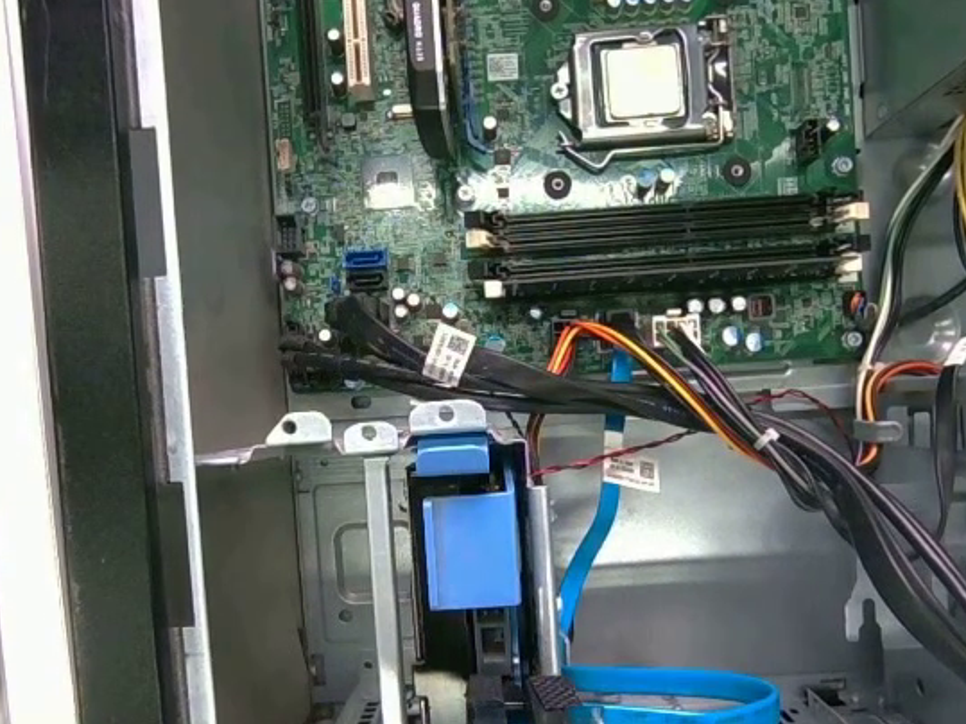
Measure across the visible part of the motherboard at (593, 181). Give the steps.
Actual size ~ 24.5 cm
Edge pixels: (275, 181), (857, 181)
Apparent size = 857 - 275 = 582 px
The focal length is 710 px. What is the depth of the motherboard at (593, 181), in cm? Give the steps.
Depth = focal length * actual size / apparent size = 710 * 24.5 / 582 = 29.9 cm
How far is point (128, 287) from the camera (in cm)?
14.7
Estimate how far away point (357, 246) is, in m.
0.30
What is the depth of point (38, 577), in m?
0.33
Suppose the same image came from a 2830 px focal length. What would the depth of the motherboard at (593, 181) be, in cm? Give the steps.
Depth = focal length * actual size / apparent size = 2830 * 24.5 / 582 = 119.1 cm
